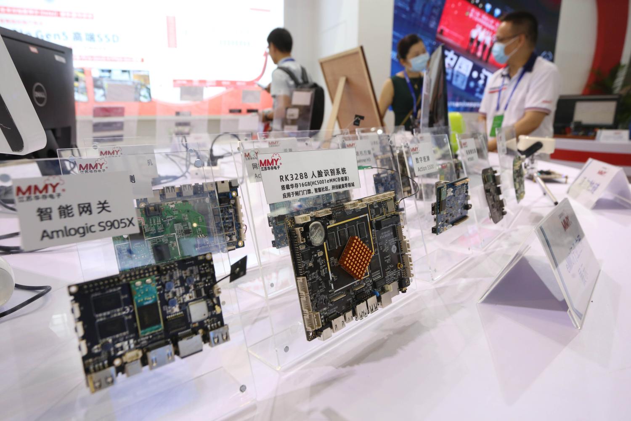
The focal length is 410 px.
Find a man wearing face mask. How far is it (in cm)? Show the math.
Location: (520, 82)
Edges: (518, 135), (520, 11)
Size in the image = sqrt((520 - 518)**2 + (135 - 11)**2) = 124 px
True size ~ 76.4 cm
Distance from the camera = focal length * true size / size in the image = 410 * 76.4 / 124 = 252.6 cm
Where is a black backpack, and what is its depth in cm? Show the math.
Location: (316, 97)
Edges: (286, 67), (321, 126)
Size in the image = sqrt((321 - 286)**2 + (126 - 67)**2) = 69 px
True size ~ 41.8 cm
Distance from the camera = focal length * true size / size in the image = 410 * 41.8 / 69 = 248.4 cm
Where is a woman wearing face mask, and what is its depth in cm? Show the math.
Location: (406, 83)
Edges: (397, 124), (416, 35)
Size in the image = sqrt((416 - 397)**2 + (124 - 35)**2) = 91 px
True size ~ 58.2 cm
Distance from the camera = focal length * true size / size in the image = 410 * 58.2 / 91 = 262.2 cm
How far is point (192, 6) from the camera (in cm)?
311.6
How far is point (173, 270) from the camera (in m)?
0.816
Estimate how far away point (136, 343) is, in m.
0.792
